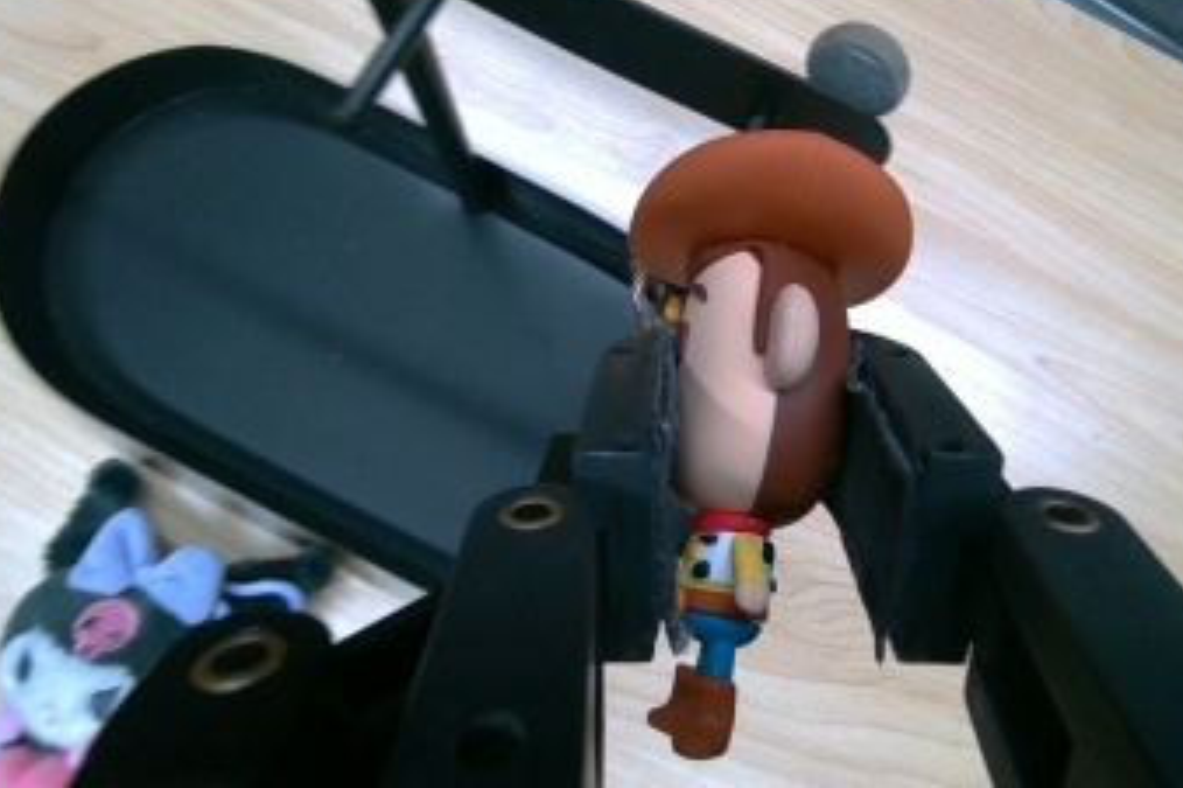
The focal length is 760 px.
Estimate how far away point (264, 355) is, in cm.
30.7
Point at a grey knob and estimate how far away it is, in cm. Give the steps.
Location: (859, 64)
Endpoints: (816, 43), (906, 88)
Apparent size = sqrt((906 - 816)^2 + (88 - 43)^2) = 101 px
True size: about 4.8 cm
Distance from the camera = focal length * true size / apparent size = 760 * 4.8 / 101 = 36.1 cm
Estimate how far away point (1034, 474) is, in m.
0.332
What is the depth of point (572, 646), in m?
0.056
